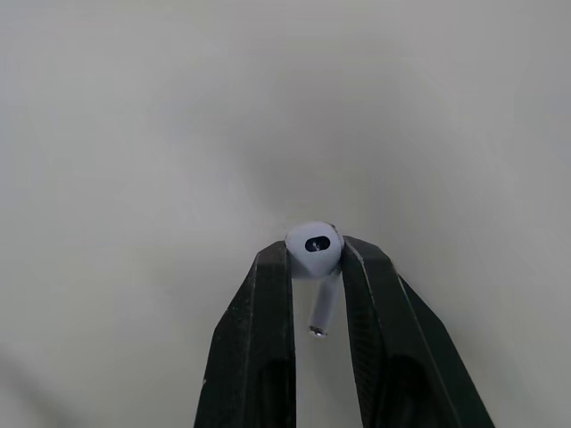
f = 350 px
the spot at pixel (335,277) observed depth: 99 mm
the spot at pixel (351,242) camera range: 93 mm
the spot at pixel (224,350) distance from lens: 63 mm
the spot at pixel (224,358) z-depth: 62 mm
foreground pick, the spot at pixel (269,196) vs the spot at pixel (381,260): the spot at pixel (381,260)
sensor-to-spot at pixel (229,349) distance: 63 mm
